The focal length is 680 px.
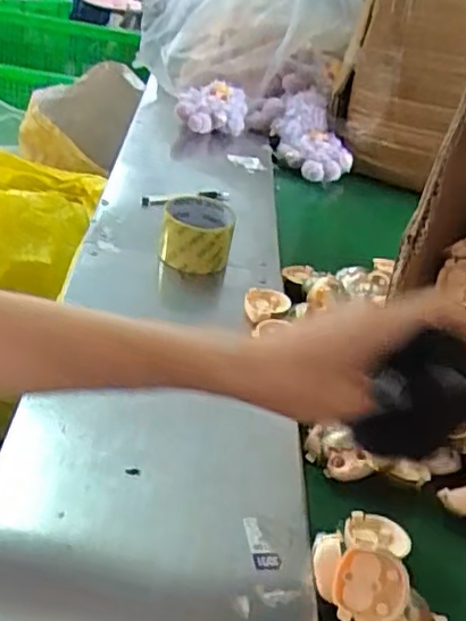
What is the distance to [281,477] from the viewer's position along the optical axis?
0.518m

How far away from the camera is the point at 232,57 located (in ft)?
4.017

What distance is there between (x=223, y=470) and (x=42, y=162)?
2.765 feet

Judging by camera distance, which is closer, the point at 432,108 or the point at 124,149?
the point at 432,108

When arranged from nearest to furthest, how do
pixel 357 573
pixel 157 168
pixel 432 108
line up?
1. pixel 357 573
2. pixel 432 108
3. pixel 157 168

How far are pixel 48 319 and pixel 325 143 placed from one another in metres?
0.845

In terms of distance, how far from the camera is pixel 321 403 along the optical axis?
402mm

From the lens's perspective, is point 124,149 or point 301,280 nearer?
point 301,280

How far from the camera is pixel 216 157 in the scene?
1.124 m

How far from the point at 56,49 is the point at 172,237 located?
5.265 ft

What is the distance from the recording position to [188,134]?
1.129 m

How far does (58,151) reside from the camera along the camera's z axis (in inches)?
46.95

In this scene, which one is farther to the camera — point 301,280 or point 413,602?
point 301,280

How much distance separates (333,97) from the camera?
1209 mm

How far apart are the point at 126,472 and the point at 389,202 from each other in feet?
2.583

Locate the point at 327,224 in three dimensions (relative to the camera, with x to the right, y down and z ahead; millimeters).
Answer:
(175, -159, 1278)

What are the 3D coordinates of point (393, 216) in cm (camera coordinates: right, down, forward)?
(27.4, -16.1, 118.4)

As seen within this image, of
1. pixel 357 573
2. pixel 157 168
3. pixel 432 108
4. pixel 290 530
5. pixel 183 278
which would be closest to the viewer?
pixel 357 573

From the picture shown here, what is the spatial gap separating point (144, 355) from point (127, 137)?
1.037 meters

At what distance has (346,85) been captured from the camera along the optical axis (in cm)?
123.2

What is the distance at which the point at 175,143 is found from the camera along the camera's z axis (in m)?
1.160

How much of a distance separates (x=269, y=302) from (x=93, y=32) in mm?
1602

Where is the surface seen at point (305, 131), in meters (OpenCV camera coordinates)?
(0.121, -0.302, 1.164)
